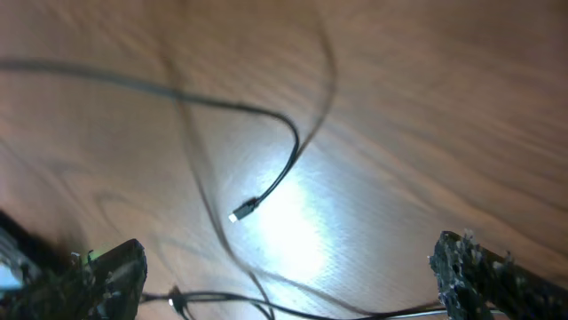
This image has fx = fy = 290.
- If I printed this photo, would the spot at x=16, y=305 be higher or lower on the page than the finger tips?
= lower
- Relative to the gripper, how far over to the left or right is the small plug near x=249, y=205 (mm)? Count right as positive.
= -36
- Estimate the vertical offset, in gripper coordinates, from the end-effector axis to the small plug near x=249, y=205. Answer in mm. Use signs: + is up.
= -107
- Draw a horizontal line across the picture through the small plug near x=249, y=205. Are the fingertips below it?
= yes
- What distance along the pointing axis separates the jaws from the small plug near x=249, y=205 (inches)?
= 7.7
